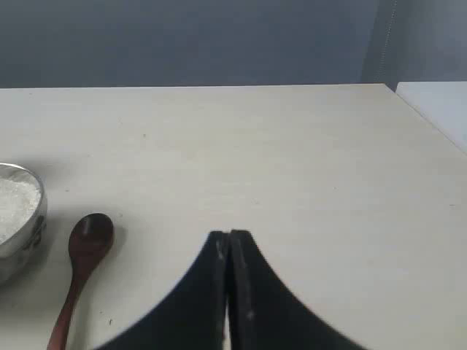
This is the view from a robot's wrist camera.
From the jaws, how far left or right is the spoon? Answer in inches. A rough figure will do. Left 5 inches
How far in front of the tool tip does the spoon sit along the gripper's pointing direction, ignoring sideways offset? Answer in inches. A rough figure will do. 7 inches
